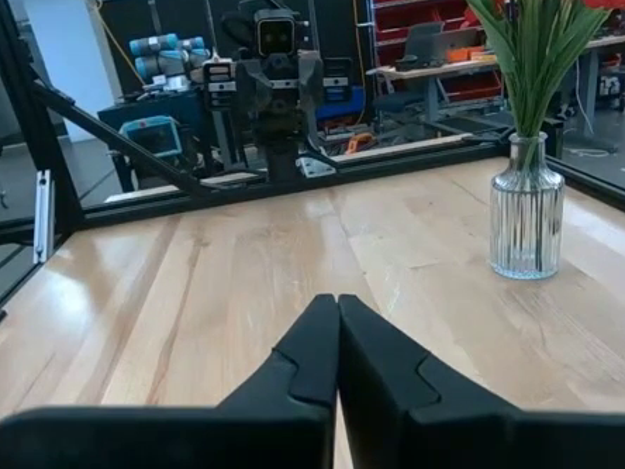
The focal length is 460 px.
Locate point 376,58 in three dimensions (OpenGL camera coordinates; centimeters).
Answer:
(57.7, 159.4, -412.9)

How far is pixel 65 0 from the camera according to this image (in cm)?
450.1

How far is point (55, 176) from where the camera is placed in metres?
0.696

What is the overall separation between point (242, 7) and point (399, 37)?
12.764 ft

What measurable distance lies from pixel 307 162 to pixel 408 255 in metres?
0.353

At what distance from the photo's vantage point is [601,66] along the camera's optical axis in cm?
361.6

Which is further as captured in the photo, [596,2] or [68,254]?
[68,254]

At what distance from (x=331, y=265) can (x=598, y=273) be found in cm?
25.1

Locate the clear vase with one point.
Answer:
[529,228]

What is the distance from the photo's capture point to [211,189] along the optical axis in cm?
73.9

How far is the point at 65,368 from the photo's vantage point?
0.391m

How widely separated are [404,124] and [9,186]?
3605mm

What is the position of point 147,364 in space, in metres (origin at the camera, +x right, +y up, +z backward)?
(-0.141, -0.110, -0.382)

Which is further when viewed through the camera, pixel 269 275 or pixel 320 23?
pixel 320 23

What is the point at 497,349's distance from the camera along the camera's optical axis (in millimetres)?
343

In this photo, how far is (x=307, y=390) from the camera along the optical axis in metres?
0.062

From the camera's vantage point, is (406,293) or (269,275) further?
(269,275)

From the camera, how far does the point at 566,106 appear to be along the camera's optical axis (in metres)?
3.733
